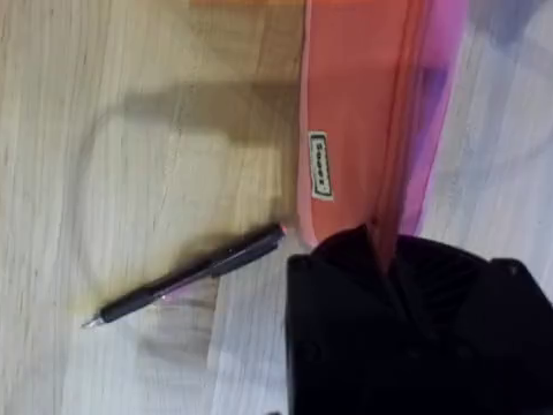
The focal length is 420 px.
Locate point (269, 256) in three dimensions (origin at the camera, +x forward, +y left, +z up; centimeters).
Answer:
(27.4, 0.5, -3.2)

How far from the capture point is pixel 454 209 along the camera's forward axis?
274 mm

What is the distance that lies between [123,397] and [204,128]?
18.8cm

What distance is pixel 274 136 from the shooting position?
0.266 meters

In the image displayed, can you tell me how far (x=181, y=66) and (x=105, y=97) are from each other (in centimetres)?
5.1

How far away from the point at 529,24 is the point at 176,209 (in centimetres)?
25.0

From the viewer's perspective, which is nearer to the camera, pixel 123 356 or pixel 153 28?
pixel 153 28

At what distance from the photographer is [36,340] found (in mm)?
277

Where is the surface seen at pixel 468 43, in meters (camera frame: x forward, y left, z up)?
(0.262, -0.120, 0.102)

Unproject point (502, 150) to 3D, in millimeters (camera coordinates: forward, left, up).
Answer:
(271, -146, 37)

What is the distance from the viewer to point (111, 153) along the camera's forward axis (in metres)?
0.264

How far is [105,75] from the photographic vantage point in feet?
0.847

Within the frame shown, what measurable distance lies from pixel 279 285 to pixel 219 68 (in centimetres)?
14.3

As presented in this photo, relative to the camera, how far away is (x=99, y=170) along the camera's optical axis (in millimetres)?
265

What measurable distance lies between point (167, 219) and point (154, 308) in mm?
60

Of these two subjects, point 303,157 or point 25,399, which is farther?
point 25,399

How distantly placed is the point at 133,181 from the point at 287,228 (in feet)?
0.337

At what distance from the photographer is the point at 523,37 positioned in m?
0.263

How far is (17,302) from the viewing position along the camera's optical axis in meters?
0.273

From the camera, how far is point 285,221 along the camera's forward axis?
0.893ft
